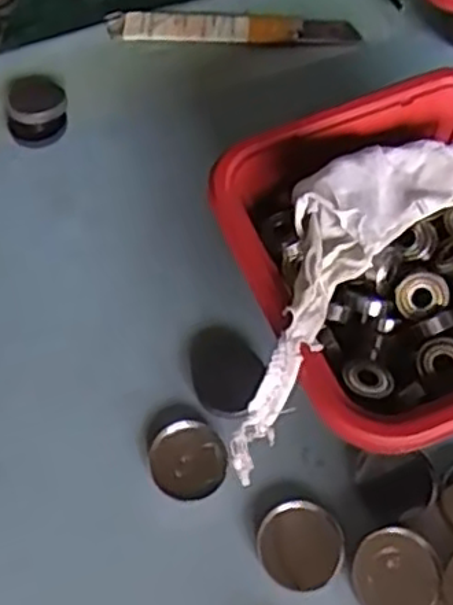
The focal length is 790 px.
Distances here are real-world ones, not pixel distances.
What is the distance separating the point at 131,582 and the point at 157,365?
0.095 meters

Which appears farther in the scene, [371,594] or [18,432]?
[18,432]

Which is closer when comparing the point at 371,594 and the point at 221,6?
the point at 371,594

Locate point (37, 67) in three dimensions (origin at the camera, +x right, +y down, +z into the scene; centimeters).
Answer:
(-11.3, -14.0, 46.0)

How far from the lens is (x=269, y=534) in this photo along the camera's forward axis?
0.335 meters

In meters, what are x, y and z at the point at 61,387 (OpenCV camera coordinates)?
(-0.078, 0.040, 0.371)

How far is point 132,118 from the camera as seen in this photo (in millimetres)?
441

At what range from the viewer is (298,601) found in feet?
1.061

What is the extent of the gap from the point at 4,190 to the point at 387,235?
204mm

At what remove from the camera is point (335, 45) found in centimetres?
46.4

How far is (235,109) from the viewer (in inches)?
17.54

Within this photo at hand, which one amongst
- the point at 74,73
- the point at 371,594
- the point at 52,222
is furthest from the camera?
the point at 74,73

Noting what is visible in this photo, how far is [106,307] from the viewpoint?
39.1 cm

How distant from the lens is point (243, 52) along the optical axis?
46.5cm

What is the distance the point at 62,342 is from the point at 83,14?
21.5 cm

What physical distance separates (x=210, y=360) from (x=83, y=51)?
216 mm

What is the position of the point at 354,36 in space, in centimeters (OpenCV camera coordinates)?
(7.6, -15.9, 46.9)

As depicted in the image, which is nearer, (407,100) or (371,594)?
(371,594)

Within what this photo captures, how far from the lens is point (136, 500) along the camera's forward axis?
1.135 ft

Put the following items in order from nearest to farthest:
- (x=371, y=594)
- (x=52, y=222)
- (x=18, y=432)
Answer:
(x=371, y=594) → (x=18, y=432) → (x=52, y=222)

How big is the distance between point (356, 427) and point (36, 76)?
0.282 metres

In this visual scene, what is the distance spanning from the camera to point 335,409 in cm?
30.6

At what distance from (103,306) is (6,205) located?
0.079 meters
